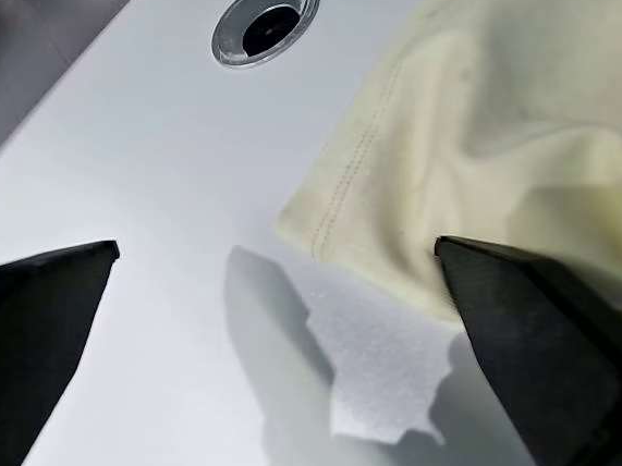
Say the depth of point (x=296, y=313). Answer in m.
0.116 m
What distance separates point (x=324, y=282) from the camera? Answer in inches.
4.5 in
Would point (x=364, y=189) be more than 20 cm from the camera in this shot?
No
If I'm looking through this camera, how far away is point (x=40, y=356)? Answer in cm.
6.7 cm
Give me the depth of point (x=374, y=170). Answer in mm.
119 mm
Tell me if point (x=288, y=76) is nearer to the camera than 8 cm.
No
